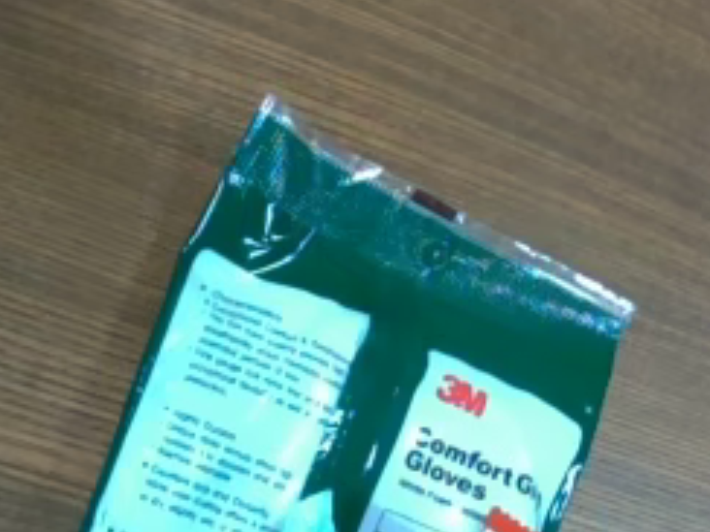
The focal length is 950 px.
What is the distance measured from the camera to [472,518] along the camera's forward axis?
0.266 m

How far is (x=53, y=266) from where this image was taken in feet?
0.796

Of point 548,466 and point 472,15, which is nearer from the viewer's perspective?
point 548,466

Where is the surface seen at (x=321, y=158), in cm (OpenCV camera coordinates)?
(-1.1, -3.0, 27.3)

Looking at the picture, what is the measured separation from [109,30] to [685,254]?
0.677 feet

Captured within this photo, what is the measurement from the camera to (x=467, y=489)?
0.879 feet

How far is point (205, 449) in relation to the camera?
0.783 ft

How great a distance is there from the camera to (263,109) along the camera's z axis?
0.892ft

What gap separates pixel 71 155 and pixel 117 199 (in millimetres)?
17

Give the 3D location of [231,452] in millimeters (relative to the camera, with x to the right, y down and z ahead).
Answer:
(-33, 48, 241)

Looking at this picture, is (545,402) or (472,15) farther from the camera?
(472,15)

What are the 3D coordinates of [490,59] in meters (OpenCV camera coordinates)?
(0.042, -0.066, 0.318)

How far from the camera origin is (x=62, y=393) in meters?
0.237

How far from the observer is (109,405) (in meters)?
0.242

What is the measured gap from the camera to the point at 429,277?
10.92 inches

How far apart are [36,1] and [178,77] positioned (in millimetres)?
44

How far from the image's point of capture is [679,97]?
0.351 m

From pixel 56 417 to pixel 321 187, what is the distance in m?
0.097

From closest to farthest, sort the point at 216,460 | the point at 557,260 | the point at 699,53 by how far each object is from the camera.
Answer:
the point at 216,460 < the point at 557,260 < the point at 699,53

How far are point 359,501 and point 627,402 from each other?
0.109 meters

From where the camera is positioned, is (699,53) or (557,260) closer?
(557,260)

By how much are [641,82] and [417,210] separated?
11.2 cm

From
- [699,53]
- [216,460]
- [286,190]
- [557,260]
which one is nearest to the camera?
[216,460]
